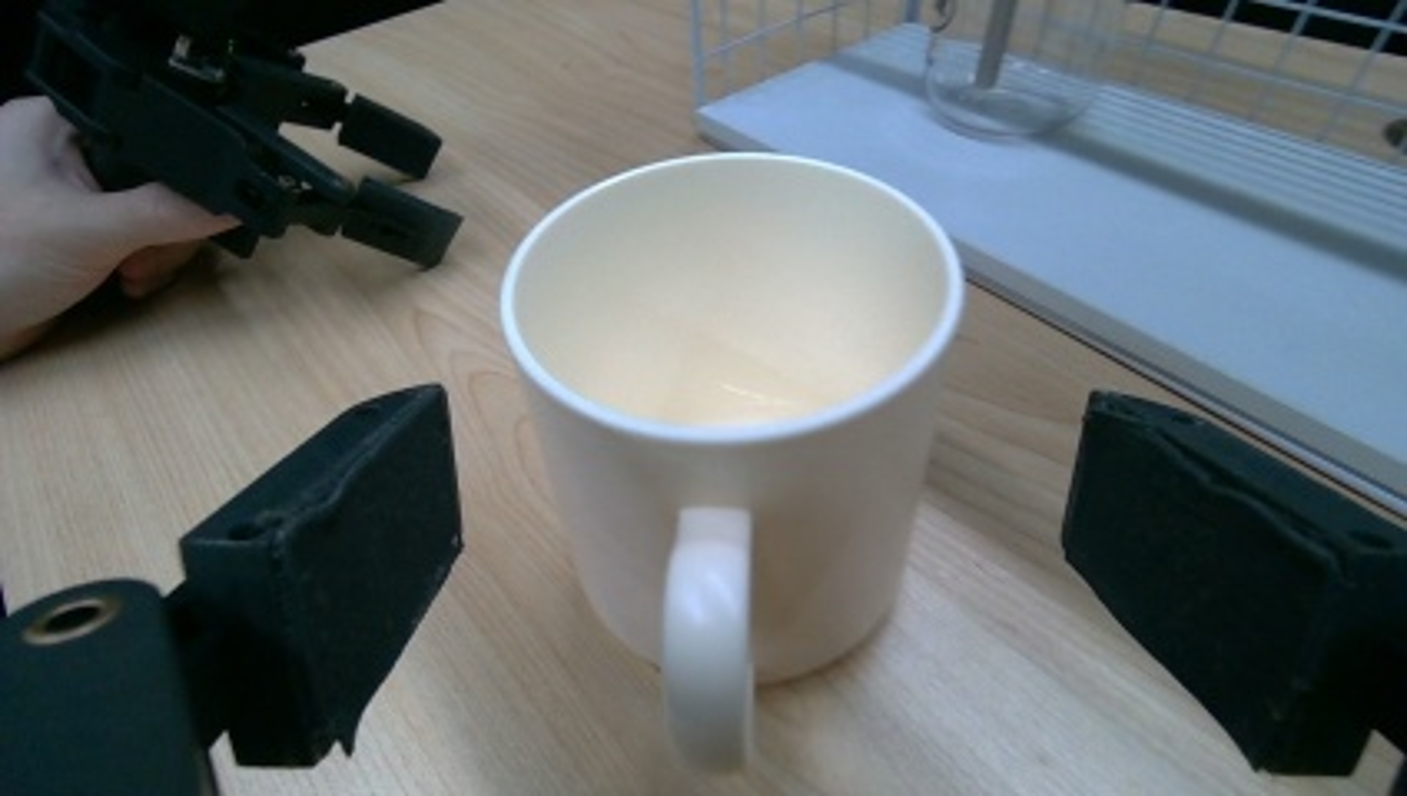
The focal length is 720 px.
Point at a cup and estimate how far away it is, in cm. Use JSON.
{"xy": [735, 286], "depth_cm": 17.8}
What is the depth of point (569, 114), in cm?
38.2
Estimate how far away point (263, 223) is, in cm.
23.4
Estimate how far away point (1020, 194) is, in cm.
27.3
